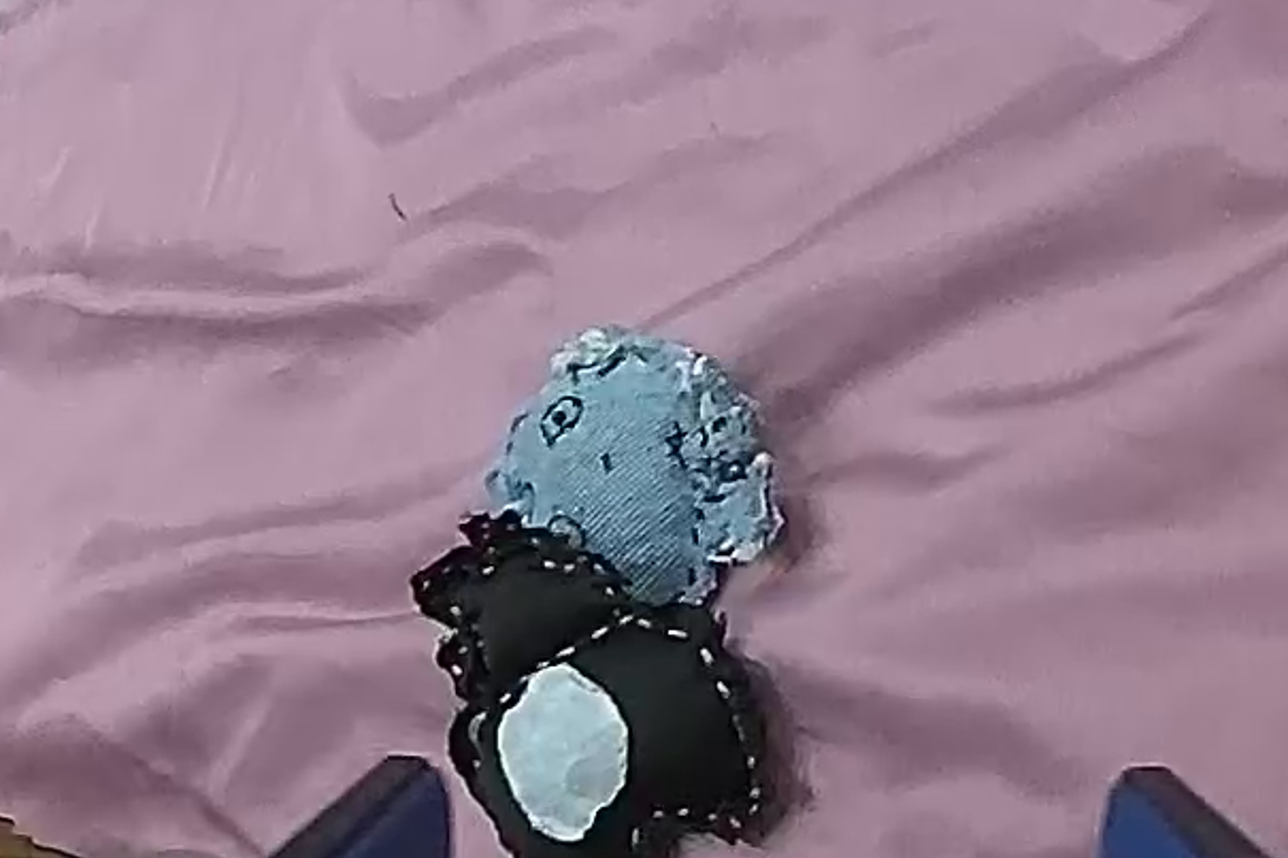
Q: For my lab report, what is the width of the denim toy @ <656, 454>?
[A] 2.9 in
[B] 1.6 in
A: [B]
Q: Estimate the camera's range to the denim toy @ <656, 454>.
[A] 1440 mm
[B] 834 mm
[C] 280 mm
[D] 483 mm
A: [C]
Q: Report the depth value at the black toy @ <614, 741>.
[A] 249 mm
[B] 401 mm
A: [A]
